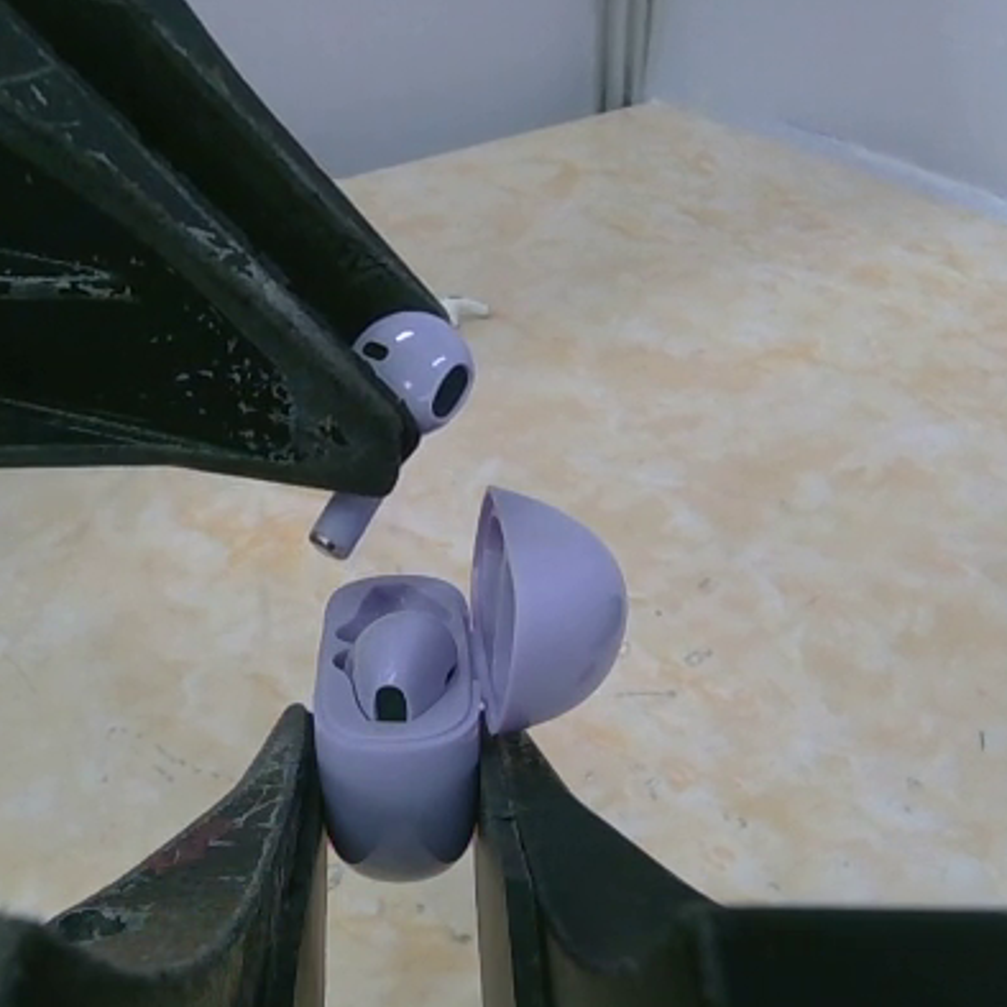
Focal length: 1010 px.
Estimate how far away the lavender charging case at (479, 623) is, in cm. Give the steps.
Actual span ≈ 4.7 cm
Edge pixels: (325, 814), (566, 516)
Apparent span = √((566 - 325)² + (814 - 516)²) = 383 px
Distance = focal length × actual span / apparent span = 1010 × 4.7 / 383 = 12.4 cm
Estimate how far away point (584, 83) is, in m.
0.84
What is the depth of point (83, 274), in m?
0.10
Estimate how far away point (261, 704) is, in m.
0.34
